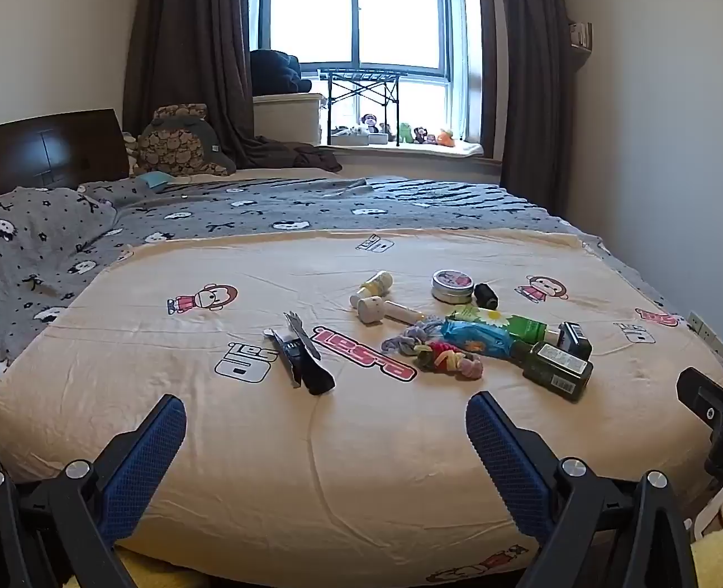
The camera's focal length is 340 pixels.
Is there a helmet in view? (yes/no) No.
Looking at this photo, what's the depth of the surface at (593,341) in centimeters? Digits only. 42.6
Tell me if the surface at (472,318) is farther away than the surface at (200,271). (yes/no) No.
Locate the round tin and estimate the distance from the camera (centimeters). (451,285), 51.8cm
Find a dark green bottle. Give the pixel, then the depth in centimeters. (555,367), 33.4cm
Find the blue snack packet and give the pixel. (476,335)
